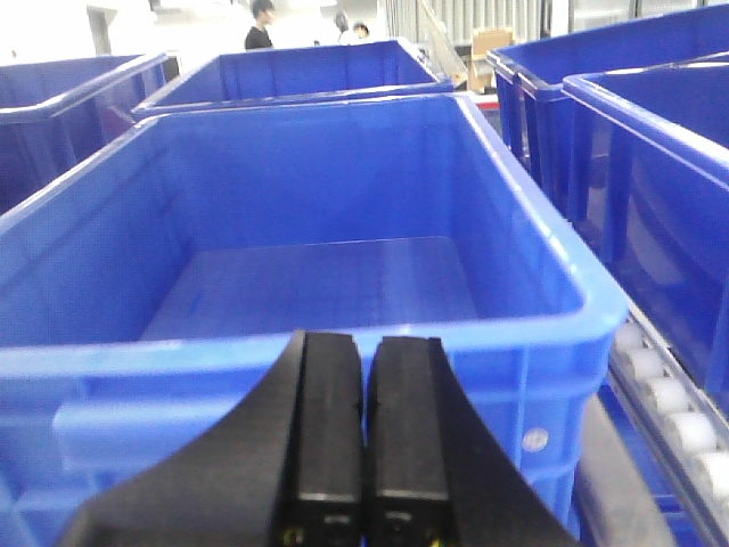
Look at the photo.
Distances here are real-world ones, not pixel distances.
Operator: I'd like to know the distance between the spot at 342,373 and the spot at 67,237.
Robot: approx. 34.7cm
Operator: Is the camera closer to the spot at 265,177 than to the spot at 619,454? (Y/N)
Robot: N
Operator: Next, the distance between the spot at 619,454 and the spot at 391,267.
Robot: approx. 29.3cm
Operator: What distance separates the spot at 342,373 from the camera?
Robot: approx. 10.4cm
Operator: delta depth the spot at 338,275 vs the spot at 67,237?
Robot: approx. 17.7cm
Operator: Let me know the depth of the spot at 178,332.
Robot: approx. 50.2cm
